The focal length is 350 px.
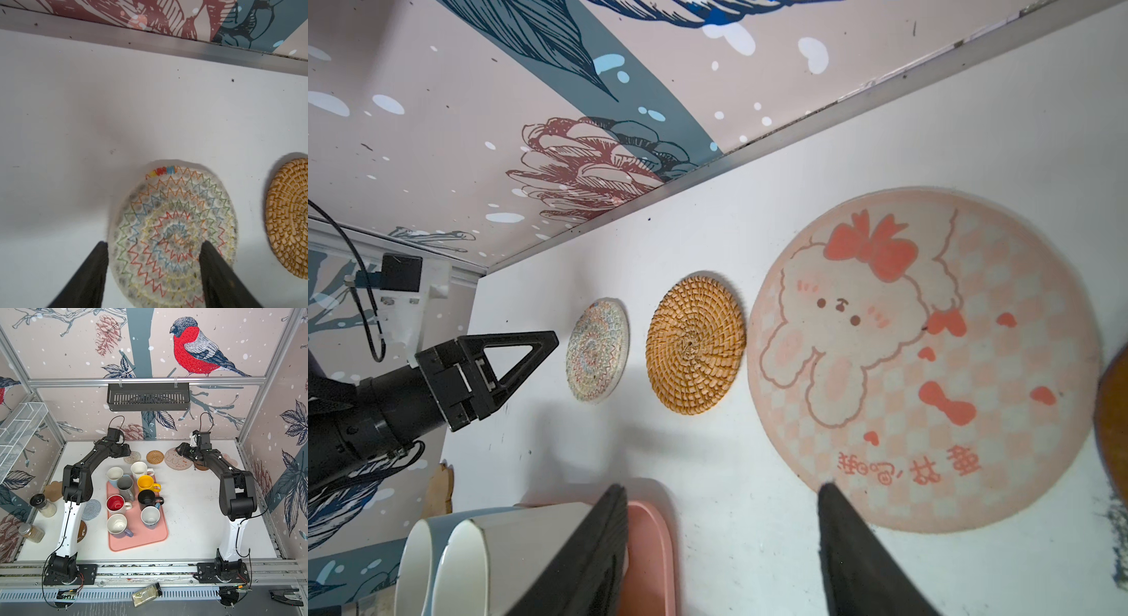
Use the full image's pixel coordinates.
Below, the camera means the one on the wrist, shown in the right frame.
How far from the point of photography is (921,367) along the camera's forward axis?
0.183 meters

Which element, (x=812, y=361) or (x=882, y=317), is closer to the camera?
(x=882, y=317)

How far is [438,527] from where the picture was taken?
0.964 feet

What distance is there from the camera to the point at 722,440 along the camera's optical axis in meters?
0.256

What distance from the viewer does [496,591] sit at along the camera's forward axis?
199 mm

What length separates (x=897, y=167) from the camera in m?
0.215

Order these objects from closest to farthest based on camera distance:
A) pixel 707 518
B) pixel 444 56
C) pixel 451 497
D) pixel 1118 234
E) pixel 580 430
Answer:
pixel 1118 234 < pixel 707 518 < pixel 444 56 < pixel 580 430 < pixel 451 497

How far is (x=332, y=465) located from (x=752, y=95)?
16.29 inches

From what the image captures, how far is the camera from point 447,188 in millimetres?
457

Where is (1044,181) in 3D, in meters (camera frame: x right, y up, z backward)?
(0.162, 0.059, -0.168)

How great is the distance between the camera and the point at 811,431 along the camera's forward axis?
0.214m

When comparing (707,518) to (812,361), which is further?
(707,518)

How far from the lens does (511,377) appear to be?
1.027 feet

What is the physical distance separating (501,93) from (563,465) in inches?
13.60

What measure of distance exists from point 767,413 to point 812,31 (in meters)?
0.247

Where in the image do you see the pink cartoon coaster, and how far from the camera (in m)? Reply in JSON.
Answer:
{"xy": [924, 363], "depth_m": 0.183}

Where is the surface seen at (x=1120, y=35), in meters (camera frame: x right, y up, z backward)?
(0.193, 0.123, -0.161)

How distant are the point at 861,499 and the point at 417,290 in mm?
377
